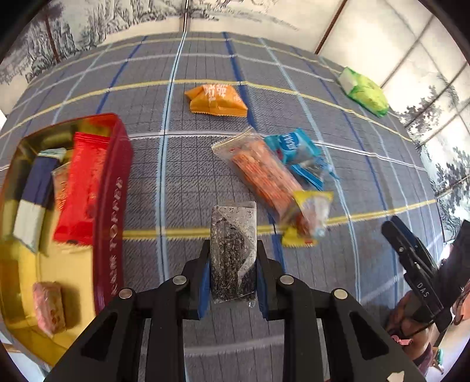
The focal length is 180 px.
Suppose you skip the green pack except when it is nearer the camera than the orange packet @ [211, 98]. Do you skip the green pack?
Yes
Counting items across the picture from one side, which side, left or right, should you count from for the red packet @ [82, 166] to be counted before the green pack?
Left
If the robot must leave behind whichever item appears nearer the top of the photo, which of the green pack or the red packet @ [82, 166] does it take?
The red packet
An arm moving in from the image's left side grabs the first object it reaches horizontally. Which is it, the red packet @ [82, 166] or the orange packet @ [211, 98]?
The red packet
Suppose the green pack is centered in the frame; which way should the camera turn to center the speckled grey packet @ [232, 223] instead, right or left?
Left
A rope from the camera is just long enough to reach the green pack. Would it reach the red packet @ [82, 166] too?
Yes
